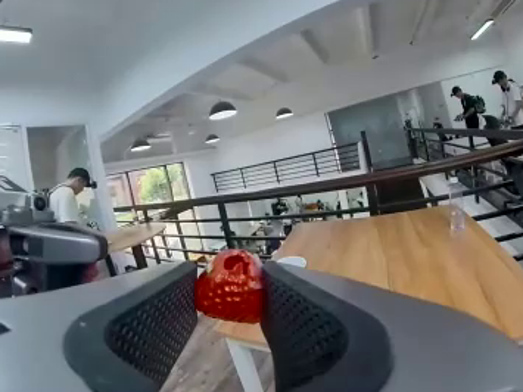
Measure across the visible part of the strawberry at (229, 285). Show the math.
Physical size ≈ 2.8 cm
Edge pixels: (229, 249), (229, 322)
Apparent size = 322 - 249 = 73 px
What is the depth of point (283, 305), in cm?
6.3
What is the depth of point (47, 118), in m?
2.256
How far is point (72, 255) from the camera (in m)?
0.188
